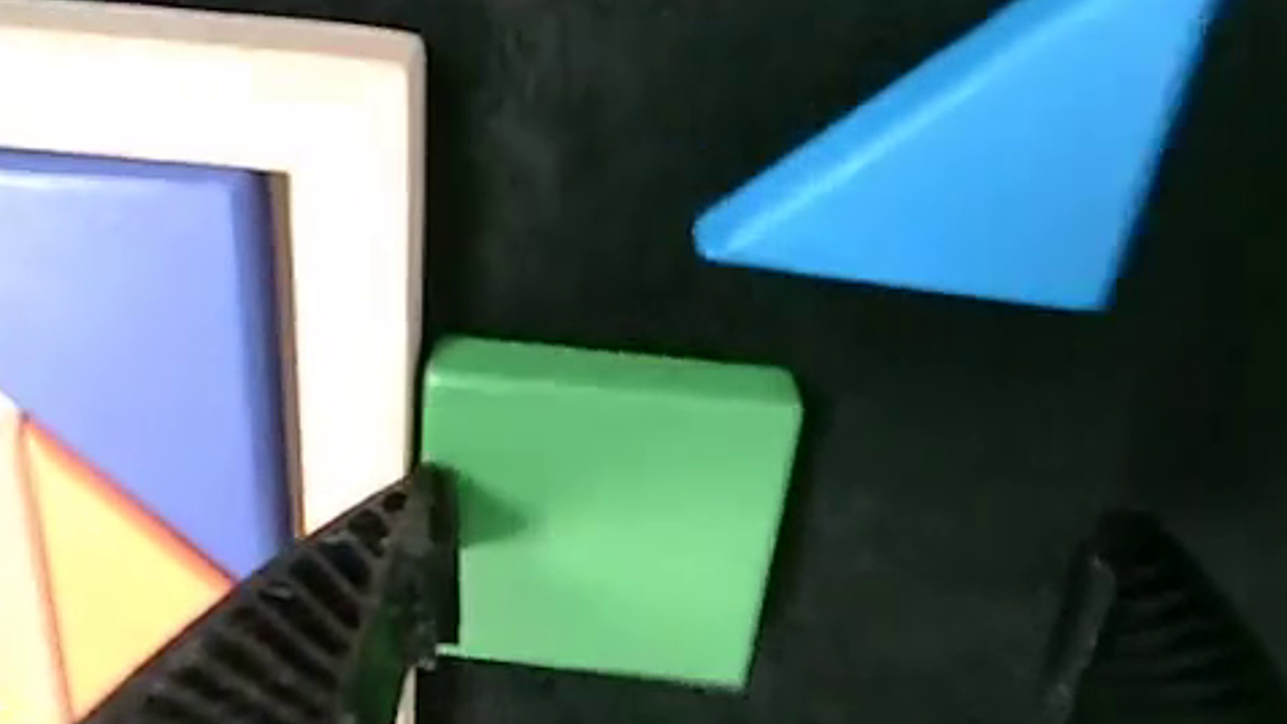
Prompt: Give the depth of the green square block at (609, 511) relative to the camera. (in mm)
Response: 123 mm

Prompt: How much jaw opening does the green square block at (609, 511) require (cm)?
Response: 3 cm

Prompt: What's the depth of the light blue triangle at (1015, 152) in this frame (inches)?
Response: 4 in

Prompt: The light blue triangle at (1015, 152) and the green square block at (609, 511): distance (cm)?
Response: 5 cm

